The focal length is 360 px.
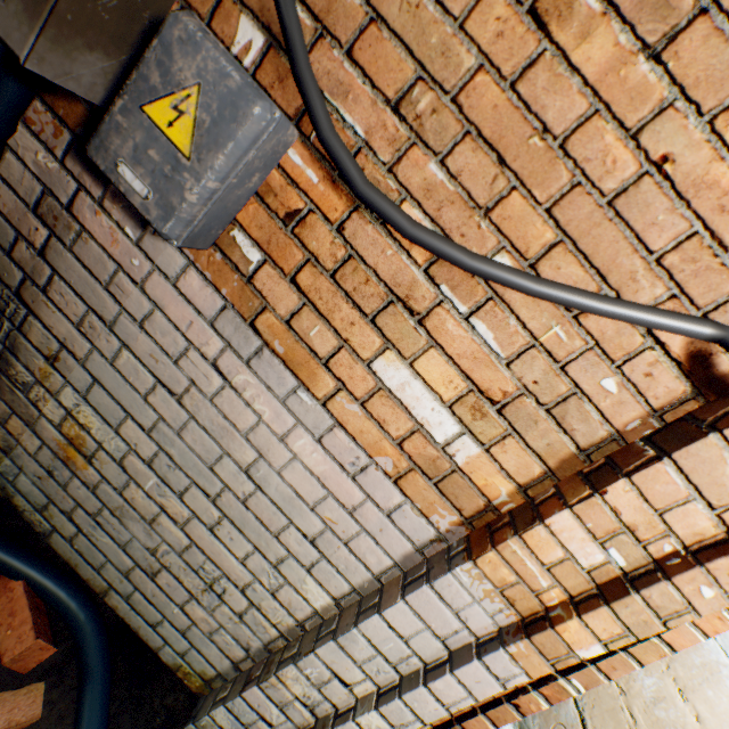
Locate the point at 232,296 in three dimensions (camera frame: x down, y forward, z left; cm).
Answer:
(-19, 104, 38)

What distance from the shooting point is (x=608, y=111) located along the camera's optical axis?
0.71 meters

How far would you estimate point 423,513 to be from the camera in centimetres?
109

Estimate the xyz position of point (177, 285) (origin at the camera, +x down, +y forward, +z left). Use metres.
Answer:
(-0.23, 1.07, 0.55)

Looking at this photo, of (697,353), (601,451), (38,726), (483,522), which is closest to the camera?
(697,353)

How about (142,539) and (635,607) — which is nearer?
(635,607)

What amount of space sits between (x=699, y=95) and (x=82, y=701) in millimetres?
2274

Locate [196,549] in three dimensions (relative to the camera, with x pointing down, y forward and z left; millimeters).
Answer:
(664, 1307, 602)

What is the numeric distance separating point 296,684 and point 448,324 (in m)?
1.28

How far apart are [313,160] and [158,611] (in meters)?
1.69

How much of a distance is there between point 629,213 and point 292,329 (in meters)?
0.83

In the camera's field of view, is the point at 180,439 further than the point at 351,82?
Yes

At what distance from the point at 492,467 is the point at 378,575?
0.53 metres

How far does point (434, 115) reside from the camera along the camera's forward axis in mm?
802

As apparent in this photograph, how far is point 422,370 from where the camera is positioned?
38.4 inches

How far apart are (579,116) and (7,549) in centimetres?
209

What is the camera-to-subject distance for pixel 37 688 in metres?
1.12

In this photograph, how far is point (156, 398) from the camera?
3.89 ft

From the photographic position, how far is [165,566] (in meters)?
1.35

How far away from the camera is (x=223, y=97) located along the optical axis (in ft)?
2.47

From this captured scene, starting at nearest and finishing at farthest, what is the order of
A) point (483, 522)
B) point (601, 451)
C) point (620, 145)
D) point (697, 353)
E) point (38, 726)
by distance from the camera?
point (620, 145)
point (697, 353)
point (601, 451)
point (483, 522)
point (38, 726)

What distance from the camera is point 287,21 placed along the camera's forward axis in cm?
76
